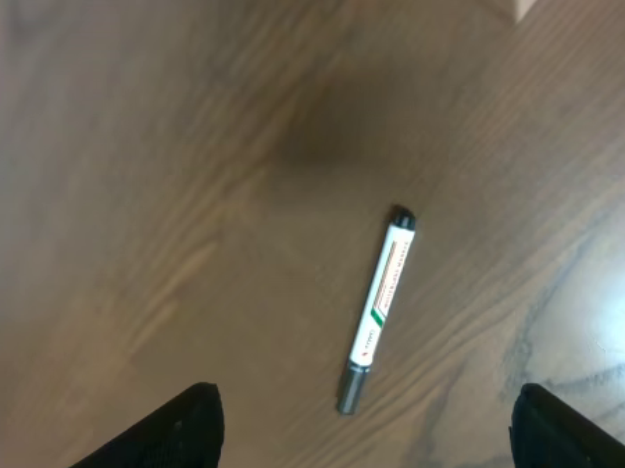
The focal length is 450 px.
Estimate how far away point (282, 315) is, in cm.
31.9
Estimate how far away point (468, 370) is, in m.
0.28
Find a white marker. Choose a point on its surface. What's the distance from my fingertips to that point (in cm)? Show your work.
Where the fingertips would meet: at (358, 407), depth ≈ 9.5 cm
White marker: at (402, 232), depth ≈ 26.6 cm
Forward = object depth - fingertip depth = 26.6 - 9.5 = 17.1 cm
Right of the fingertips ≈ 2.4 cm
Down from the fingertips ≈ -4.3 cm
Total distance = √(forward² + right² + down²) = √(17.1² + 2.4² + (-4.3)²) = 17.8 cm
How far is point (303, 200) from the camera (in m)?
0.30
